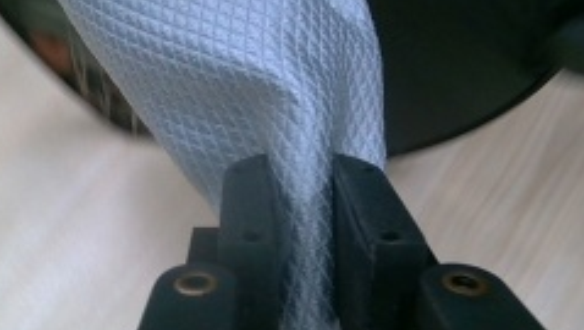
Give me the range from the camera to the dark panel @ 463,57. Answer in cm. 17.4
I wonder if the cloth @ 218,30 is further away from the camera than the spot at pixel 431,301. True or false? true
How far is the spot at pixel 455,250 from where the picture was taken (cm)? 23.7
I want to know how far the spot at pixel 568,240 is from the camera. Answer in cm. 25.0
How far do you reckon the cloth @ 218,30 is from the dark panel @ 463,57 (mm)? 107
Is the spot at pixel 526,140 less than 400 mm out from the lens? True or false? true
